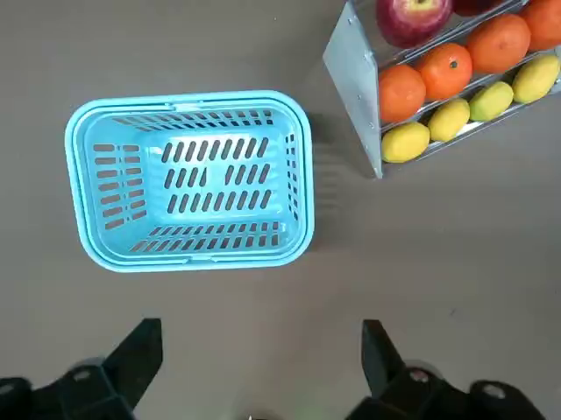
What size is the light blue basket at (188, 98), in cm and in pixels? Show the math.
Physical size ~ 32.1 cm
Edges: (71, 189), (313, 175)
Size in pixels = sqrt((313 - 71)**2 + (189 - 175)**2) = 242 px
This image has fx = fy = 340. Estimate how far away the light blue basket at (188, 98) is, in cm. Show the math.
Distance from the camera = focal length * physical size / size in pixels = 340 * 32.1 / 242 = 45.1 cm
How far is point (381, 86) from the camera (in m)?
0.444
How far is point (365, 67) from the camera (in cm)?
40.7
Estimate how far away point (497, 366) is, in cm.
68.7
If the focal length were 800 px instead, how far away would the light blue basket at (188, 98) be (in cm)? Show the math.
Distance from the camera = focal length * physical size / size in pixels = 800 * 32.1 / 242 = 106.1 cm
